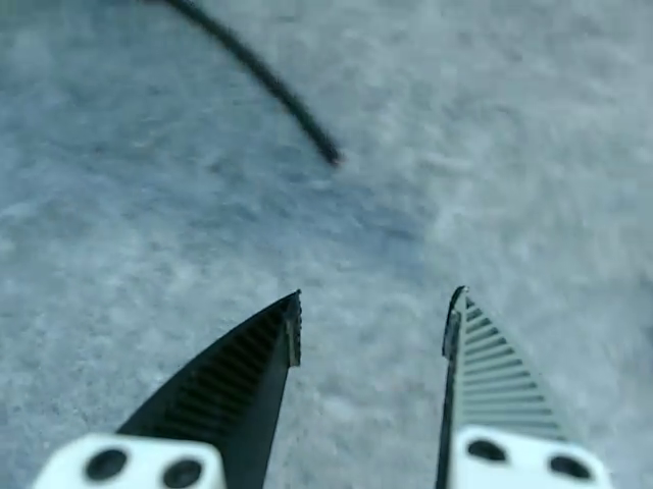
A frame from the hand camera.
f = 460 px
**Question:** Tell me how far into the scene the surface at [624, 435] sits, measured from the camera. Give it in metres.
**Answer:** I'd estimate 0.15 m.

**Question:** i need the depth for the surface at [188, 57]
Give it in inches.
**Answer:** I'd estimate 5 in.

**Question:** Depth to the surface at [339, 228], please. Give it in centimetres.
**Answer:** It's about 14 cm away.

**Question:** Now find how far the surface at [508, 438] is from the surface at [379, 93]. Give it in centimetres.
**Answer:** 9 cm or so.

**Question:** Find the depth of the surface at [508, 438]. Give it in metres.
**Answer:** The camera is 0.08 m from the surface at [508, 438].

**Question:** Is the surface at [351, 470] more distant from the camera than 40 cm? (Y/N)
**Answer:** N.

